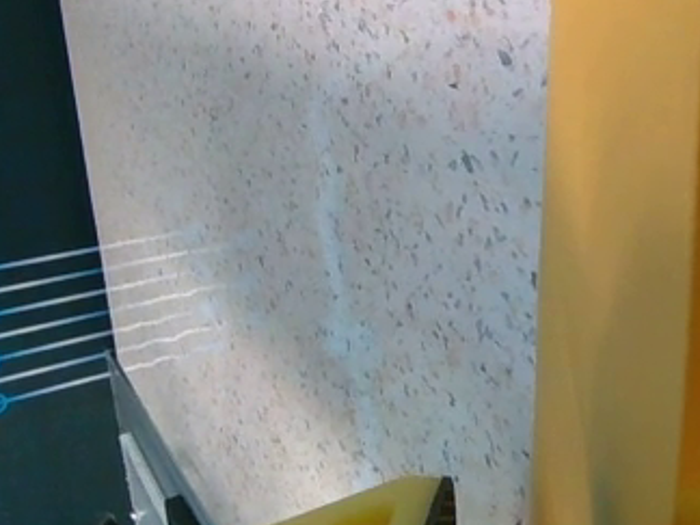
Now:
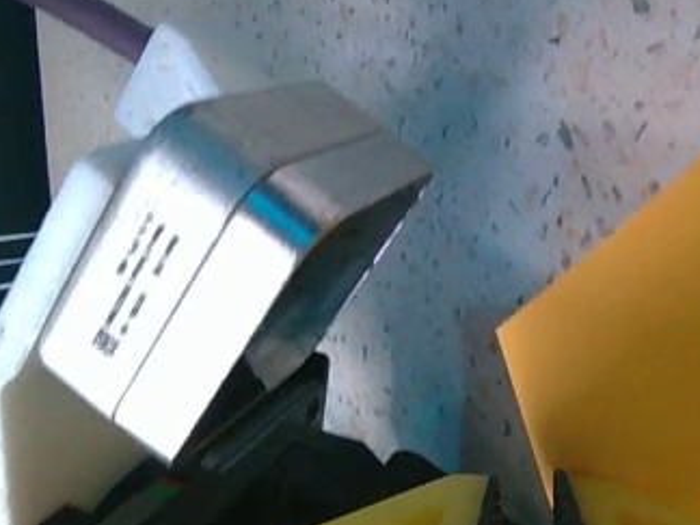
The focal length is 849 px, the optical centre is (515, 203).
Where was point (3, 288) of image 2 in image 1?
[59, 302]
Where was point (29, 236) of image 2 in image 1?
[78, 254]
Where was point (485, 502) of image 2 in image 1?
on the gripper
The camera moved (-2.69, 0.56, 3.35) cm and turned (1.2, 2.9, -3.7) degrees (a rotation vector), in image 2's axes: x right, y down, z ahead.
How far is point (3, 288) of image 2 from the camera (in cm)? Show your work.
Match in image 1: (59, 302)
Lens distortion: small
Corrected for the turn = (59, 302) rotated by (-1.2, -2.9, 3.7) degrees = (-5, 291)
Parallax in x = -5 − 3 = -8 px, too small to triangulate
Depth ≈ 60.8 cm
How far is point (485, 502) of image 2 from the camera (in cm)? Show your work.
Match in image 1: it moves with the camera, so can't triangulate
Depth ≈ 8.2 cm
